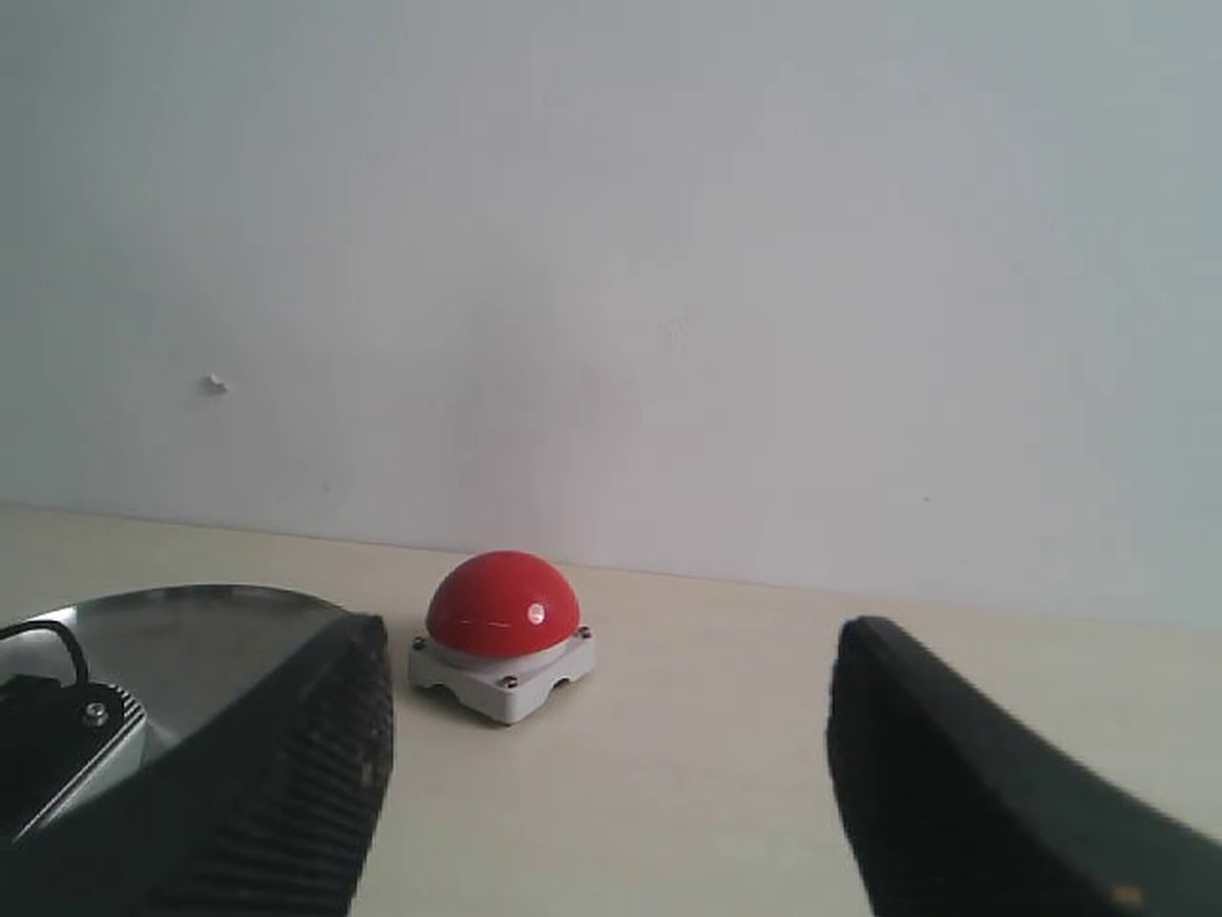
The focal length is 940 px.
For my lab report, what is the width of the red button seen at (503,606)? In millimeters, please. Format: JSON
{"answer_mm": 85}
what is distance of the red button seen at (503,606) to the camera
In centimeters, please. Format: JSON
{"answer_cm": 52.6}
